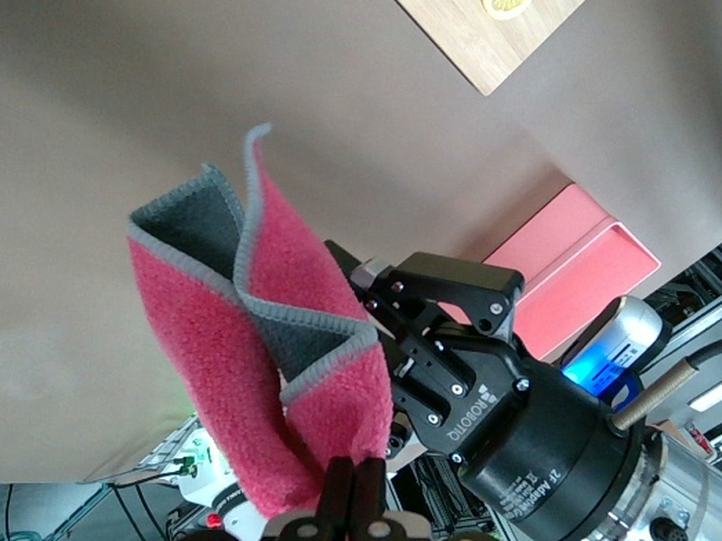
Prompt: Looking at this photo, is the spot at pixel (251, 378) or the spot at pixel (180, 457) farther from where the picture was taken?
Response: spot at pixel (180, 457)

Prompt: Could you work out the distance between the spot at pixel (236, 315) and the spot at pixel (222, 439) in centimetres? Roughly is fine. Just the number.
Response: 4

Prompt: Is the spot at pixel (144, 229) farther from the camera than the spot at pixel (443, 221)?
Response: no

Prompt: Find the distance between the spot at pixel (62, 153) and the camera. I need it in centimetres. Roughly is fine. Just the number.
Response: 48

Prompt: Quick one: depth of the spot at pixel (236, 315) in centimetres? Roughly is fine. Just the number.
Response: 16

